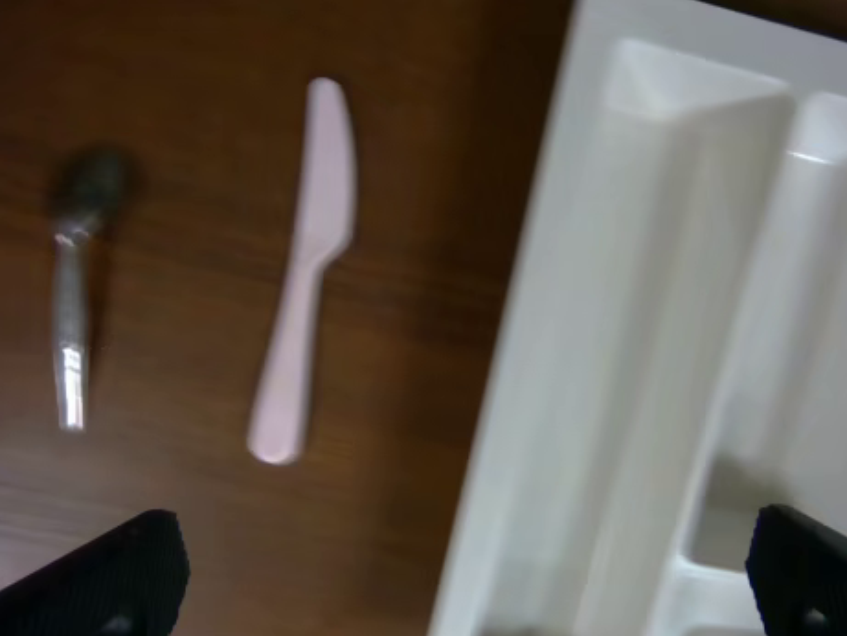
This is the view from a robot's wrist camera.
[request] If the camera rolled a full turn around its lens axis, which side of the image would the small metal spoon seen at [72, 282] be on, right or left?
Options: right | left
[reply] left
[request] Sweeping the small metal spoon seen at [72, 282] farther from the pale pink plastic knife seen at [304, 272]: fingers go on which side of the small metal spoon seen at [72, 282], left or right, in the camera view?
Options: left | right
[reply] right
